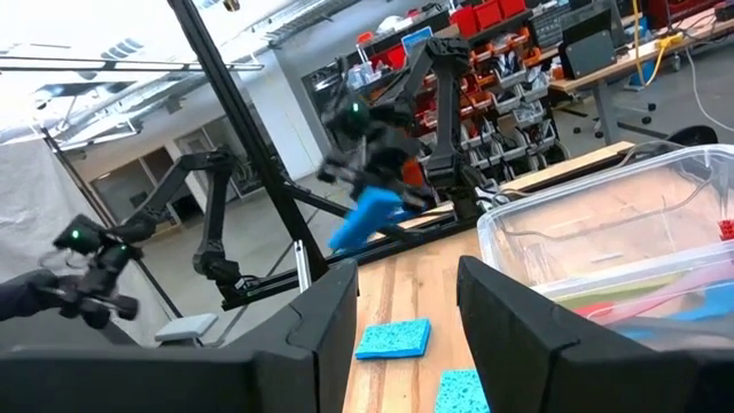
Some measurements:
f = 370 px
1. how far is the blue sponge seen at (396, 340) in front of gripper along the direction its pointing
Estimated 32.7 cm.
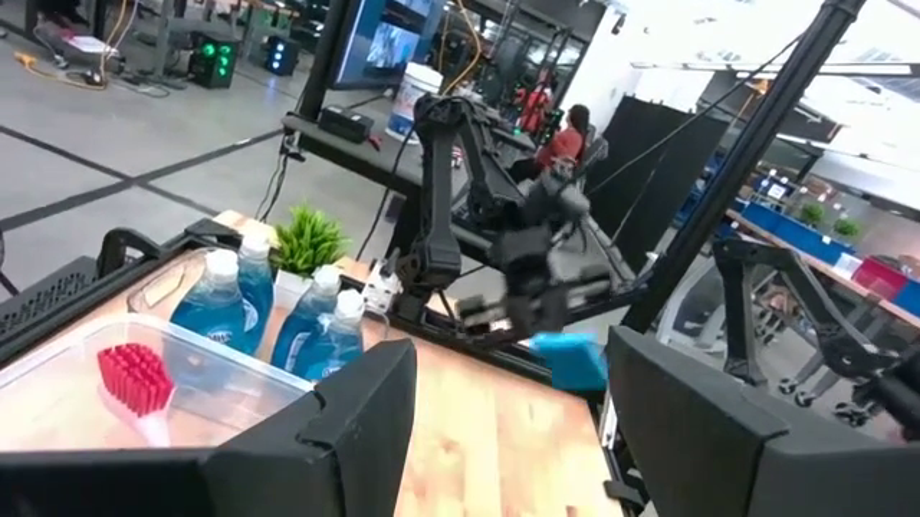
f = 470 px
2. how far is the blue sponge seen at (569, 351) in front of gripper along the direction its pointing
Estimated 33.6 cm.
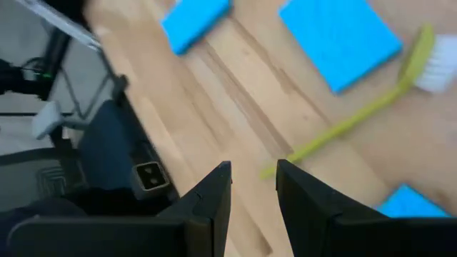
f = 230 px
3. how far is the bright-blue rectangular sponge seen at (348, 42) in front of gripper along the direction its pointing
Estimated 11.7 cm.
